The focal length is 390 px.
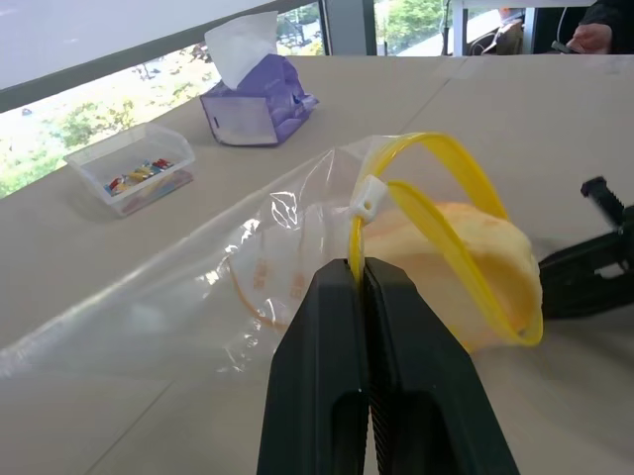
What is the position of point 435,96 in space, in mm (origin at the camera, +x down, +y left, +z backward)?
(-174, -139, -461)

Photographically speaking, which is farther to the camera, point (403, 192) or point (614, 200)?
point (614, 200)

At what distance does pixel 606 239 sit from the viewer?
7.25 inches

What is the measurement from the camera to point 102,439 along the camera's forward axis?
0.664 ft

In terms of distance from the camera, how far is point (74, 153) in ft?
1.319

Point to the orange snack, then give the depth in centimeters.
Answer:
(513,271), 12.1 centimeters

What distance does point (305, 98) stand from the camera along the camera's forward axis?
0.459 m

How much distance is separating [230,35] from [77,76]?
49.7 cm

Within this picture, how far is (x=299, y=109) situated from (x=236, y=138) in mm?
79

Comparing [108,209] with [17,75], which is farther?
[17,75]

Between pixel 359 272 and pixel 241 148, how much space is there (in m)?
0.369

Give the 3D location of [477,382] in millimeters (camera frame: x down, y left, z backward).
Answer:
(22, -26, -62)

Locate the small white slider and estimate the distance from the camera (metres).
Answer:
[369,196], 0.095 metres

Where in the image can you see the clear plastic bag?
[228,286]

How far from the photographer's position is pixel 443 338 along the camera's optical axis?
0.221 feet

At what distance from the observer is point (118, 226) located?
0.358 metres

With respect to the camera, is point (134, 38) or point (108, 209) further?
point (134, 38)

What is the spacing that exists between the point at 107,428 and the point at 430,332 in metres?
0.208

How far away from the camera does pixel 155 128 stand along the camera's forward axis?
0.415 metres

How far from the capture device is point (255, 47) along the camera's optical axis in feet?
1.383
